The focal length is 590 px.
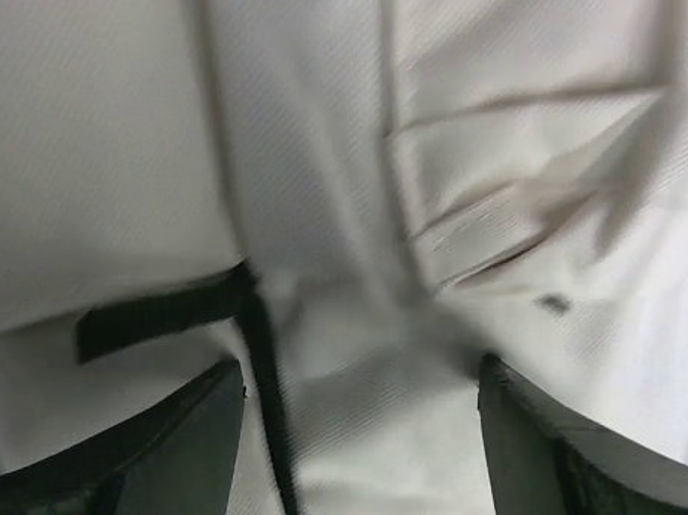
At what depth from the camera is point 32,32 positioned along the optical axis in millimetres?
109

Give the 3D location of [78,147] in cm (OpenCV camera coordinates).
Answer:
(-5.2, -2.1, 11.7)

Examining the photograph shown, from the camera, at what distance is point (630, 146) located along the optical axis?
0.152m

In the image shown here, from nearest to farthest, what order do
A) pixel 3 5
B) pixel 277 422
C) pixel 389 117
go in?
pixel 3 5, pixel 389 117, pixel 277 422

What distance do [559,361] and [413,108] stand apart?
0.090 m

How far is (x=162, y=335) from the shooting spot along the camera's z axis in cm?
13.4

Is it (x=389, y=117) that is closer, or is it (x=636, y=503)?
(x=636, y=503)

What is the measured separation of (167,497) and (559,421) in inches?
2.61

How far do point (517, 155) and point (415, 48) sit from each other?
3.7cm

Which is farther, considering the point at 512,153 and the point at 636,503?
the point at 512,153

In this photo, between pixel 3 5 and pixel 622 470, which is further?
pixel 3 5

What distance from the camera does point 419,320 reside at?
15.0cm

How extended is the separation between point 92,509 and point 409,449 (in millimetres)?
108

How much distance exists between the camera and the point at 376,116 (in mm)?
128

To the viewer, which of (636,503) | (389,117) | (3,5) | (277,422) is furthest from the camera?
(277,422)

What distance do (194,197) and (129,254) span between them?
0.060 feet

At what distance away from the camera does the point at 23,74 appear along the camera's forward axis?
4.33 inches

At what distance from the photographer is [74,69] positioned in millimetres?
114

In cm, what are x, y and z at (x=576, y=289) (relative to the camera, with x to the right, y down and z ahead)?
(6.4, 0.9, 15.9)

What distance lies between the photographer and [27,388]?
0.127m

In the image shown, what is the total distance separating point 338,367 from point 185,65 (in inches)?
3.07

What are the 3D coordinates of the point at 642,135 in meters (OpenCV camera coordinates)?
(0.077, -0.031, 0.152)

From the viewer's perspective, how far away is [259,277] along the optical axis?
0.137 meters
